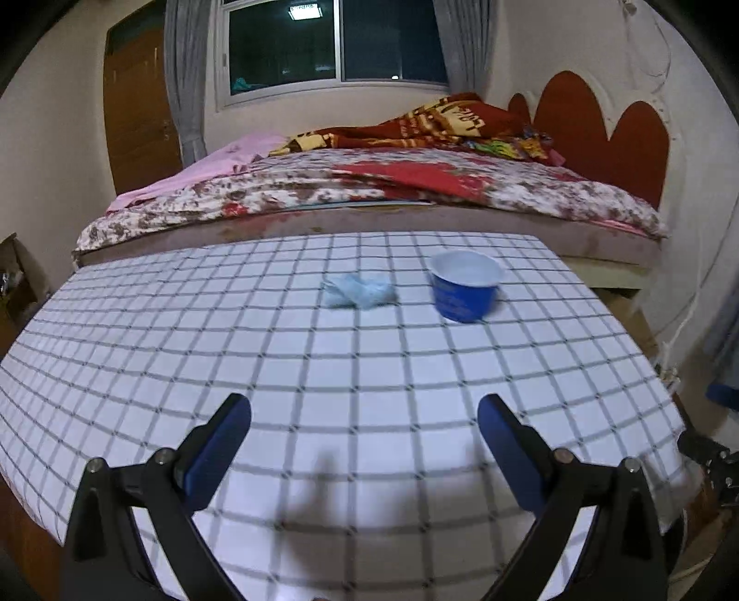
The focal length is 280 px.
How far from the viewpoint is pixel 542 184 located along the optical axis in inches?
21.68

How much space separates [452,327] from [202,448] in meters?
0.258

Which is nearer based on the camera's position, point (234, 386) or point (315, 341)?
point (234, 386)

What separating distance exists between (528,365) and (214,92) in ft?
7.633

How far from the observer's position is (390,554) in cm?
12.3

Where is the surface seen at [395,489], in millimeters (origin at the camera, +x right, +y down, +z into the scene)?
(22, 114, 160)

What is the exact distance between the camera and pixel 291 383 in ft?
0.776

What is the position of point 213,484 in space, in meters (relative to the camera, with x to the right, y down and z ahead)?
(-0.048, 0.055, 0.070)

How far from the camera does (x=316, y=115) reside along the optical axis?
154.2 centimetres

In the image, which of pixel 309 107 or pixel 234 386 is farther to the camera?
pixel 309 107

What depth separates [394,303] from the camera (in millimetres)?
320

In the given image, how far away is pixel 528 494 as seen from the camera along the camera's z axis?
0.201 feet

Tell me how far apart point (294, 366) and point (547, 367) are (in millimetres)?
241

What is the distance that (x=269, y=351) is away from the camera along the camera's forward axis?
0.269 meters

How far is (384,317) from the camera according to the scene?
0.987 feet

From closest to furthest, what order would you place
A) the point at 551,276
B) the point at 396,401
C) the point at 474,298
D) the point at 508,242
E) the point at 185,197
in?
the point at 396,401
the point at 474,298
the point at 551,276
the point at 508,242
the point at 185,197

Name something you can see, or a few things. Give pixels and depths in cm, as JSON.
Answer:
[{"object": "blue cup", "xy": [467, 287], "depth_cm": 25.8}, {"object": "checked table", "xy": [138, 370], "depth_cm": 24.1}, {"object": "bed", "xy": [369, 189], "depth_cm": 51.5}, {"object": "crumpled light-blue tissue", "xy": [358, 289], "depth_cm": 30.1}]

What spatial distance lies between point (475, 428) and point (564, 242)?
2.015 ft
